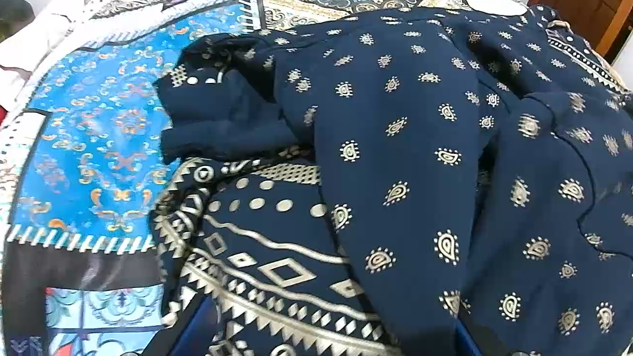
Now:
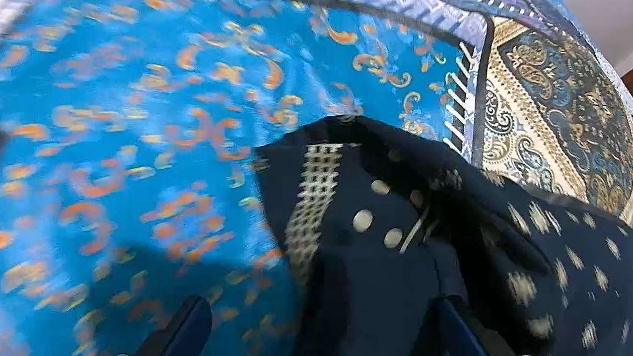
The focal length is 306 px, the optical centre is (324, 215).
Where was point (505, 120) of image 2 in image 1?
[278, 17]
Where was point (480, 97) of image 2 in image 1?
[262, 16]
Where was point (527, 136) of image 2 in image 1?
[296, 15]
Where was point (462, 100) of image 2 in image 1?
[250, 23]
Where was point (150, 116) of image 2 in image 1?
[110, 92]
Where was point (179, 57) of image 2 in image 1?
[119, 71]
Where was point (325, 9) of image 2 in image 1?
[173, 24]
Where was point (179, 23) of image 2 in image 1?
[116, 60]
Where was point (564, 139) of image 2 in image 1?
[324, 2]
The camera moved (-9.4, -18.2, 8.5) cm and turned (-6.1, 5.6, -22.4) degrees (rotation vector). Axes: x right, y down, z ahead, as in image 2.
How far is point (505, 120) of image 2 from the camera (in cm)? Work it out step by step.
Same point in image 1: (278, 17)
Lens distortion: too large to triangulate
Depth ~ 15.5 cm
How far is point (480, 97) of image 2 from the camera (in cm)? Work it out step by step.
Same point in image 1: (262, 16)
Lens distortion: too large to triangulate
Depth ~ 15.4 cm
